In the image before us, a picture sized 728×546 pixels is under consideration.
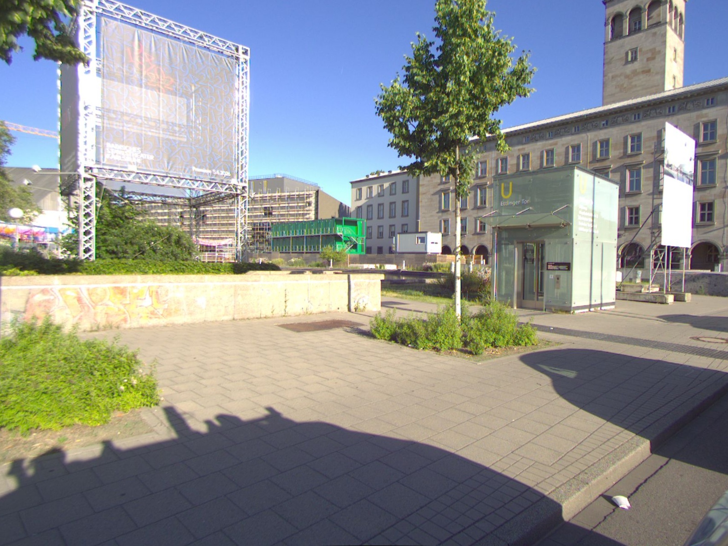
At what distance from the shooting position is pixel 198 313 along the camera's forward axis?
905 cm

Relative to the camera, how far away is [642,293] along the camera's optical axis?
1819cm

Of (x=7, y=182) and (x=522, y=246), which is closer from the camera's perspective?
(x=522, y=246)

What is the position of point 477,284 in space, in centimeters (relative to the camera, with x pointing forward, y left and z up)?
(1956, -495, -46)

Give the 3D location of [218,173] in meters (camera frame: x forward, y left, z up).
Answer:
(15.86, 5.06, 3.36)

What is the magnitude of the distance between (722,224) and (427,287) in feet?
142

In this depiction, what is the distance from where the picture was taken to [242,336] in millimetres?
7641

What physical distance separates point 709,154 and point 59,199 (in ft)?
186

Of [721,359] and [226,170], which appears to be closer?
[721,359]

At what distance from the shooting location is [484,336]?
7195 mm

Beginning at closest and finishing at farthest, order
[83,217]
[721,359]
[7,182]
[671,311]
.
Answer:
1. [721,359]
2. [671,311]
3. [83,217]
4. [7,182]

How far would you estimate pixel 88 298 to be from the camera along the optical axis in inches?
309

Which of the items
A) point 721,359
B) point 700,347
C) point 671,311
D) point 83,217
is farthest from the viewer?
point 83,217

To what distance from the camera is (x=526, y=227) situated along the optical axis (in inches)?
560

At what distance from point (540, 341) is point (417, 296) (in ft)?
28.4

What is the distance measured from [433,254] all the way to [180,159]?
46951mm

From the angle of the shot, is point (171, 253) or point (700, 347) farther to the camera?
point (171, 253)

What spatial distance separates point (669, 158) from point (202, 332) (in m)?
18.1

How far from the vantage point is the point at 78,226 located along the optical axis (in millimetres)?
13818

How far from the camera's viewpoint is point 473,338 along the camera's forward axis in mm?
7296

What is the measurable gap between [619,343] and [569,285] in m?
5.49

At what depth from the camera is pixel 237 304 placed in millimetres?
9606

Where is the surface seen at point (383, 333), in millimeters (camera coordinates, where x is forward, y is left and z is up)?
(7943, -345, -1020)
